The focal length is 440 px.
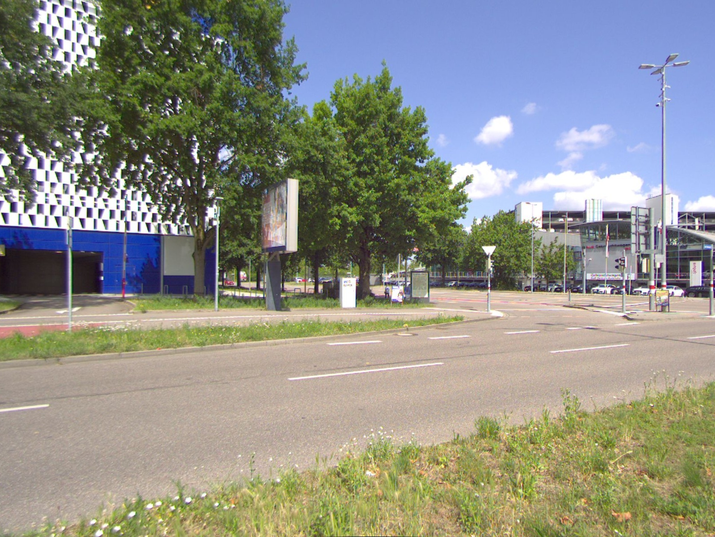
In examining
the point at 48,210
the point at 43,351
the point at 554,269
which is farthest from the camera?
the point at 554,269

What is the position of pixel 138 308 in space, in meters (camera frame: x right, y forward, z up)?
(-8.51, 17.56, -1.49)

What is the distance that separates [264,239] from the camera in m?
20.5

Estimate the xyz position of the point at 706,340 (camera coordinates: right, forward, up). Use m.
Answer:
(9.08, 11.02, -1.79)

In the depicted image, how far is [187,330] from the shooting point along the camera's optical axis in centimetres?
1122

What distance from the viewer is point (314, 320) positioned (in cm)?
1396

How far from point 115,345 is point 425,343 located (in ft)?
21.9

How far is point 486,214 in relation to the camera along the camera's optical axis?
75412 mm

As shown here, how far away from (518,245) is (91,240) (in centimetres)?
5398

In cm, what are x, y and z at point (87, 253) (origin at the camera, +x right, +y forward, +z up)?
(-2226, 3740, 115)

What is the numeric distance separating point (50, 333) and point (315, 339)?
19.0 feet

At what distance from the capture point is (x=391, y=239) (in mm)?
29853

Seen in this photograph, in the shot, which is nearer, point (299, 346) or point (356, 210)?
point (299, 346)

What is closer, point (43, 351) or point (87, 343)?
point (43, 351)

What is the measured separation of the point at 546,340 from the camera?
11113mm

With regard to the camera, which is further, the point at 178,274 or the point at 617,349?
the point at 178,274

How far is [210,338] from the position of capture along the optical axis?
1021 centimetres

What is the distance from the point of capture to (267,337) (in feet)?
34.8

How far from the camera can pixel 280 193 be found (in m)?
18.4

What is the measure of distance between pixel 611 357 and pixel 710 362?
165 cm

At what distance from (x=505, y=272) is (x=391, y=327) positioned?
62.3 m

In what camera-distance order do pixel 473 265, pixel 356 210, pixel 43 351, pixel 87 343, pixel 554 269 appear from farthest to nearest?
pixel 473 265, pixel 554 269, pixel 356 210, pixel 87 343, pixel 43 351

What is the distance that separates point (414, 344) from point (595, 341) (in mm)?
4712
